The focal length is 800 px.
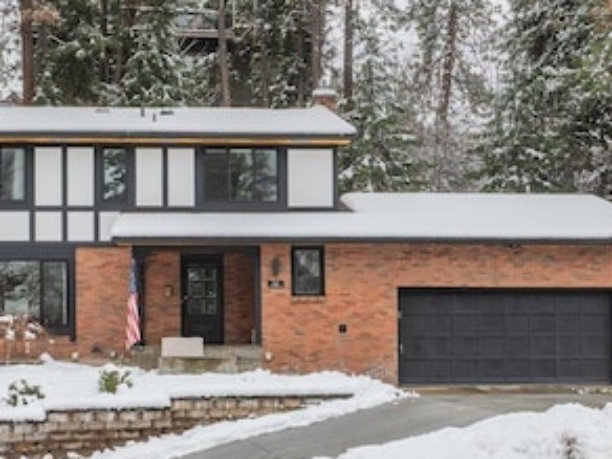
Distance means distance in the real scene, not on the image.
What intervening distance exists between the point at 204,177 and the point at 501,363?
7.10m

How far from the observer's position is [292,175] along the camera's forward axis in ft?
55.7

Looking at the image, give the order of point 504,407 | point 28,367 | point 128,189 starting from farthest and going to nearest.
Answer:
point 128,189
point 28,367
point 504,407

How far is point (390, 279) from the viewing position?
15211 millimetres

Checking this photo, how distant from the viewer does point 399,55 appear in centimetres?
2940

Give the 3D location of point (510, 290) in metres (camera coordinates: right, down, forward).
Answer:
(3.91, 1.20, 15.53)

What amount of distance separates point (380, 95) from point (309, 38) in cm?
449

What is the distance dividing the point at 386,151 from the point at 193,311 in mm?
9808

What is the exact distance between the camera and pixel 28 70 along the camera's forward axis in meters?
23.1

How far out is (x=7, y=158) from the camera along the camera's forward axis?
16.4m

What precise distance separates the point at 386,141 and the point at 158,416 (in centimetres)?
1564

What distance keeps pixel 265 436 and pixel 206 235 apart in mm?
5540

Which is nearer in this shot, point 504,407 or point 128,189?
point 504,407

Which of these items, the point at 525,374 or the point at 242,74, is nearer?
the point at 525,374

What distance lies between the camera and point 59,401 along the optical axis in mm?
9982

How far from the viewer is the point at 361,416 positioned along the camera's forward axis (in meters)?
10.4

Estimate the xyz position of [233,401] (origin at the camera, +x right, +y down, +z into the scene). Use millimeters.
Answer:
(-991, 2348, 10672)

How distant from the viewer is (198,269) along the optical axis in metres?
17.0

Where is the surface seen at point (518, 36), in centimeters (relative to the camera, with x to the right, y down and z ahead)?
(648, -583, 2562)

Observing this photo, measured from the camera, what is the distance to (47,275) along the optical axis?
16161mm

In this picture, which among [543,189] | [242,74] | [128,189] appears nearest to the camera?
[128,189]

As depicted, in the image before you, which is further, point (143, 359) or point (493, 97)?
point (493, 97)

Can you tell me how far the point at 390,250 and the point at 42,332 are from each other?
7065 mm
